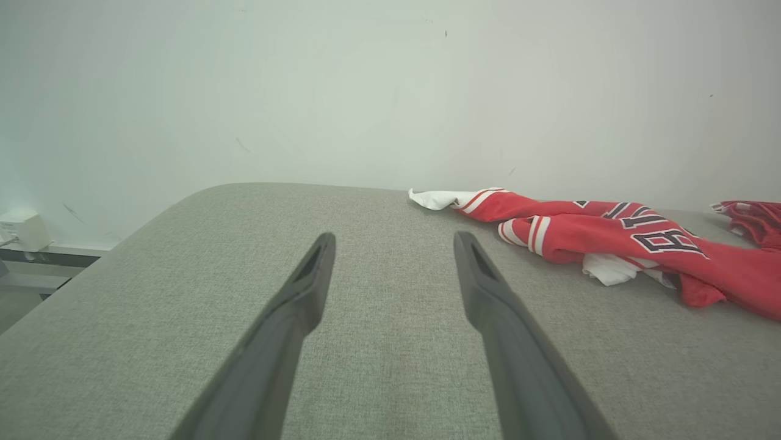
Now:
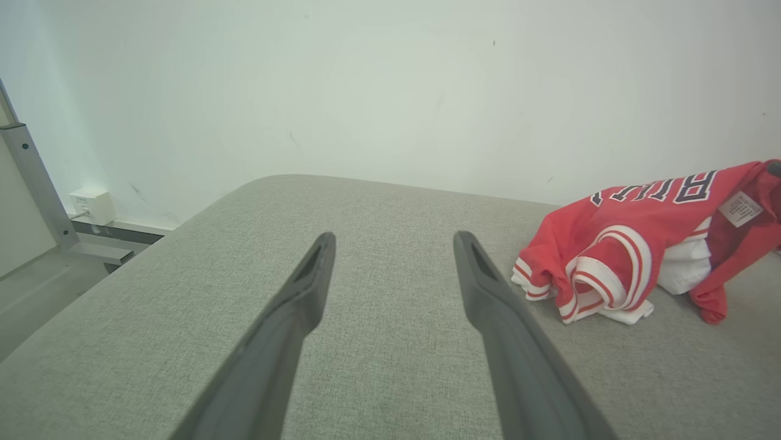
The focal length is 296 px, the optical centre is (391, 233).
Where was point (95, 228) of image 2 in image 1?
[28, 255]
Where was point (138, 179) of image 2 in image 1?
[70, 198]
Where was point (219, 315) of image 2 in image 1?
[141, 362]
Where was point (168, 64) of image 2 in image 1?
[92, 69]
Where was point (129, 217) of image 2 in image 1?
[65, 240]
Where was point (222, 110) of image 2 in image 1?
[158, 117]
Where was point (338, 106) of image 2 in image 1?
[287, 106]
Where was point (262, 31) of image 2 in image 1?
[195, 28]
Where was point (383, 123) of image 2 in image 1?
[337, 123]
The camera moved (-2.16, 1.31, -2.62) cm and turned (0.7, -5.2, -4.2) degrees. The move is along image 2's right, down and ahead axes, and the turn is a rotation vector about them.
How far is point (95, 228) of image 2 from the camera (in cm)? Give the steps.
In image 1: (28, 255)
Lens distortion: too large to triangulate
Estimated depth: about 78.9 cm
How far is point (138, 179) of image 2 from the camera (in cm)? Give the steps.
In image 1: (70, 198)
Lens distortion: too large to triangulate
Estimated depth: about 73.9 cm
